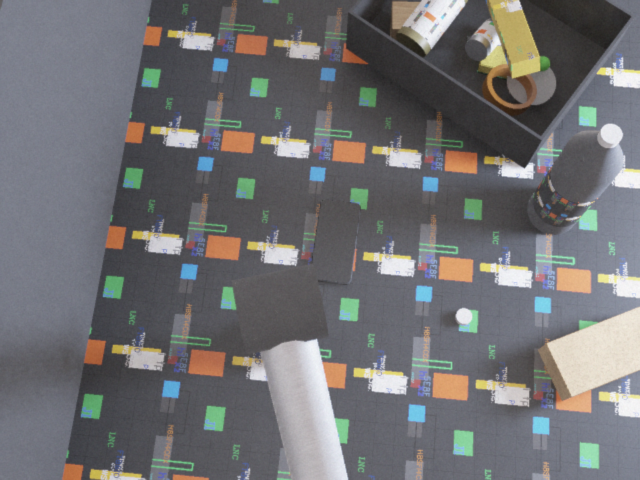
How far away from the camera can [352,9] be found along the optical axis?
1.458 metres

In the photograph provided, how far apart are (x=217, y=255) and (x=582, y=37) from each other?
2.608 ft

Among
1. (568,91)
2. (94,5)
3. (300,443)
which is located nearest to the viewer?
(300,443)

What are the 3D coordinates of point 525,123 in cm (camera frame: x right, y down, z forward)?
(37.2, -21.1, 152.0)

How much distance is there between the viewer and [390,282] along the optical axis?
1428 millimetres

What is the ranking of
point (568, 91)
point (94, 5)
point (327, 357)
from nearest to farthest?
point (94, 5) → point (327, 357) → point (568, 91)

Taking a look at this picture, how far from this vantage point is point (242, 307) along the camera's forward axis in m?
0.655

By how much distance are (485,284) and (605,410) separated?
279 millimetres

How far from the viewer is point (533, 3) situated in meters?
1.597

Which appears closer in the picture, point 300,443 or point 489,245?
point 300,443

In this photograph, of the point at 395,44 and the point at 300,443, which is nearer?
the point at 300,443

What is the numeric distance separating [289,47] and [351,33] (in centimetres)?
13.0

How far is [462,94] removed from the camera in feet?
4.685

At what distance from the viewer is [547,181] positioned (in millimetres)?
1341

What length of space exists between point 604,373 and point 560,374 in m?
0.069

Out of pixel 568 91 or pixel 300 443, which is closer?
pixel 300 443

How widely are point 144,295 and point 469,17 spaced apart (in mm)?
794

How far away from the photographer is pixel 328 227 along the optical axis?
1450 millimetres

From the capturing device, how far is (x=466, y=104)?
1.446m

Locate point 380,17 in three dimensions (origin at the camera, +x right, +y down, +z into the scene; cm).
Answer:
(11.5, -42.1, 158.9)

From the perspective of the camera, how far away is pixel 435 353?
1.389 m

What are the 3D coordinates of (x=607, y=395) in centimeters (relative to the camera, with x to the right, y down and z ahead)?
(46.9, 25.4, 136.9)
